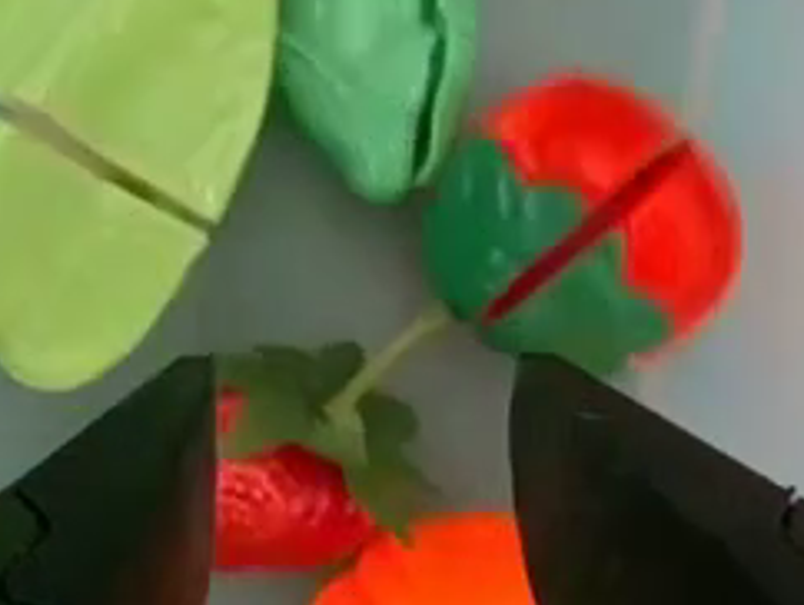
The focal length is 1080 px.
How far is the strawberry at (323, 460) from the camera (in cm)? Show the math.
Real size ≈ 3.3 cm
Endpoints: (323, 347), (323, 563)
Size in the image = 563 − 347 = 216 px
Distance = focal length × real size / size in the image = 1080 × 3.3 / 216 = 16.5 cm
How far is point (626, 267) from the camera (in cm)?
14.2
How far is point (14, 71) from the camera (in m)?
0.14
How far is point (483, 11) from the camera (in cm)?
18.6
